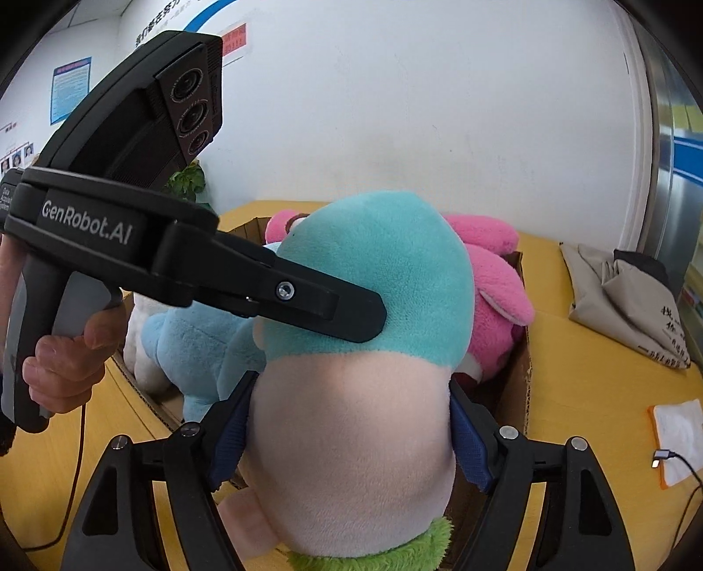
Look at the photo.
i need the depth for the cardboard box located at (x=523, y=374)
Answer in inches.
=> Looks like 6.5in.
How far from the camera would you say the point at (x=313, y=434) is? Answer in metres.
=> Looks like 0.084m.
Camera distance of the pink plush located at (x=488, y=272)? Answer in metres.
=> It's roughly 0.196m from the lens.
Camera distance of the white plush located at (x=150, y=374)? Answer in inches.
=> Roughly 8.7in from the viewpoint.
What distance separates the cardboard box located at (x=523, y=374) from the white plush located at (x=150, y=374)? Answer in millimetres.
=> Estimated: 345mm.
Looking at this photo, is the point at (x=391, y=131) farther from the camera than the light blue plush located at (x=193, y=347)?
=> yes
